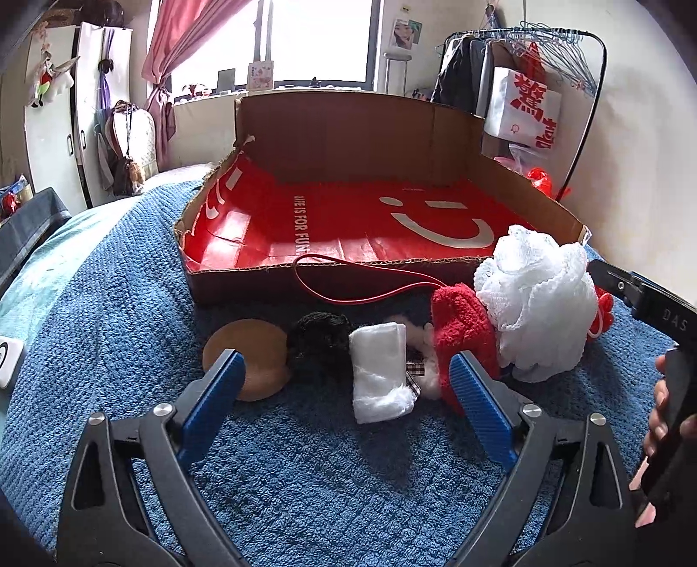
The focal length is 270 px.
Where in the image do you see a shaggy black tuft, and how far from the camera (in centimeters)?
[320, 340], 13.3 centimeters

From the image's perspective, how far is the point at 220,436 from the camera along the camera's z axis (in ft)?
0.350

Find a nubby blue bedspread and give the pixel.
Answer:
(109, 305)

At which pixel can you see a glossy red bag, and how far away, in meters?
(349, 218), 0.286 meters

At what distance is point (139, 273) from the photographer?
0.646ft

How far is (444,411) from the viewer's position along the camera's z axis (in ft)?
0.419

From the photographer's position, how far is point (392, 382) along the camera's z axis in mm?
116

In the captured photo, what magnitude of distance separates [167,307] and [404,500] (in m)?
0.196

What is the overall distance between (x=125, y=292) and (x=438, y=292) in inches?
9.29

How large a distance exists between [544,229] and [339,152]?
29.4cm

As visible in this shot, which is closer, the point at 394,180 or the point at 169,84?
the point at 394,180

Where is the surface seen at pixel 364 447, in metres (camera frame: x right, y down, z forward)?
(0.009, 0.081, 0.112)

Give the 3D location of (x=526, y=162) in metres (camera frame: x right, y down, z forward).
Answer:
(0.712, -0.456, 0.811)

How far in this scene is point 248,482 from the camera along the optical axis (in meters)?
0.091

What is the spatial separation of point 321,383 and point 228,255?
0.121 metres

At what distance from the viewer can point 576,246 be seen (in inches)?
4.04

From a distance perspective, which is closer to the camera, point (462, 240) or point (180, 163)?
point (462, 240)

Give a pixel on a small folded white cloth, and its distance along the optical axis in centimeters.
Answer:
[379, 371], 12.0 centimeters

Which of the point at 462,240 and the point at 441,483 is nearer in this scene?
the point at 441,483

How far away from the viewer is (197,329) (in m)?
0.158

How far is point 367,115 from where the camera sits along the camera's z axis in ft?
1.081
